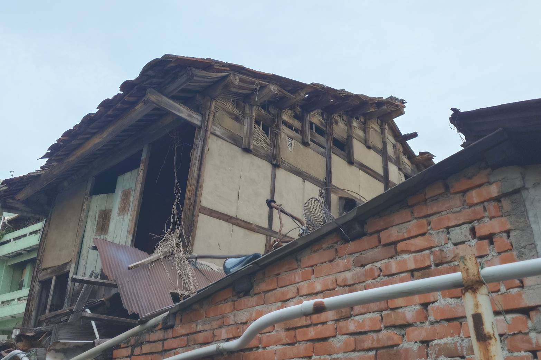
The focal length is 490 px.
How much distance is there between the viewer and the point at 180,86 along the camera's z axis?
762cm

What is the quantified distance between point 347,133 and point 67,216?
6441mm

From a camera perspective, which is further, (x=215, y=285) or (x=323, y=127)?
(x=323, y=127)

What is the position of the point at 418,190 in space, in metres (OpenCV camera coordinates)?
(1.06, 0.08, 3.50)

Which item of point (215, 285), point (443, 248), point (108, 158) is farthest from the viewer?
point (108, 158)

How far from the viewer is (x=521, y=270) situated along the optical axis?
228cm

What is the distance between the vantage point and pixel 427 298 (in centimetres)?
315

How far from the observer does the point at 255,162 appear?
8977mm

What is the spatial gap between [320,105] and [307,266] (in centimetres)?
661

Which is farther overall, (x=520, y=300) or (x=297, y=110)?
(x=297, y=110)

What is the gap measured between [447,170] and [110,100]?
20.0 ft

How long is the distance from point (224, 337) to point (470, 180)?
2587 mm

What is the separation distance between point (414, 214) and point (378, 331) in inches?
33.7

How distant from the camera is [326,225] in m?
3.91

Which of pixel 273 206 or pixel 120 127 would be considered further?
pixel 120 127

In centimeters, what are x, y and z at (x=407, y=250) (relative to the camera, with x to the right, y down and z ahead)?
(96, 49, 342)

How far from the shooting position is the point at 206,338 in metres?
4.63

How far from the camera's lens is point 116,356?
18.2ft

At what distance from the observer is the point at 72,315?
7707 mm

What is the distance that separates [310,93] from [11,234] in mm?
19535

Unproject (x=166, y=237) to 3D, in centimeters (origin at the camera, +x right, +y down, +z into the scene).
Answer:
(-154, 86, 724)

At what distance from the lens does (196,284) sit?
6.85m

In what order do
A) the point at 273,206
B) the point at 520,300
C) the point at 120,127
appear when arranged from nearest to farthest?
1. the point at 520,300
2. the point at 273,206
3. the point at 120,127
